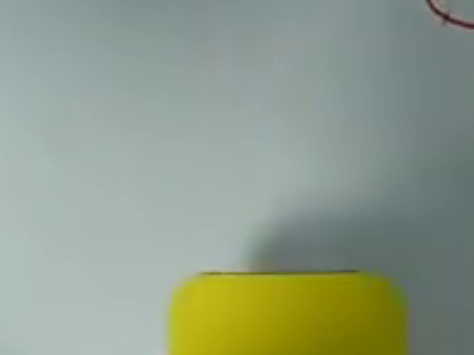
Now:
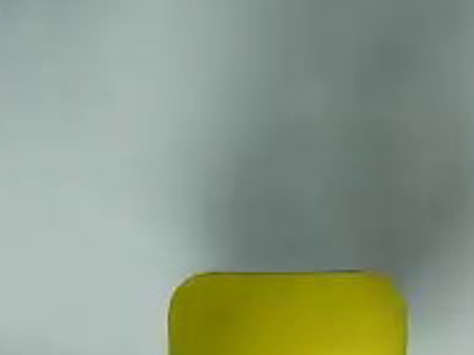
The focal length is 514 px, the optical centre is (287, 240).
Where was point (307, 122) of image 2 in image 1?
out of view
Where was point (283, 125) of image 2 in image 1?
out of view
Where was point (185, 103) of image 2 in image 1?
out of view
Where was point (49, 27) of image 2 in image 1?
out of view
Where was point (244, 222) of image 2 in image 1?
out of view
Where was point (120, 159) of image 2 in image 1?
out of view
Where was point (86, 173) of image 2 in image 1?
out of view
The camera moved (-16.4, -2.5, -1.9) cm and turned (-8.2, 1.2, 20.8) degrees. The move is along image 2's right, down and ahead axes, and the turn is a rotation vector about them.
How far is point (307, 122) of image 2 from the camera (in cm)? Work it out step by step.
Match in image 1: out of view, so can't triangulate
Depth by eye ~ 17.8 cm
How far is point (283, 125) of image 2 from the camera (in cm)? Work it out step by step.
Match in image 1: out of view, so can't triangulate
Depth by eye ~ 17.8 cm
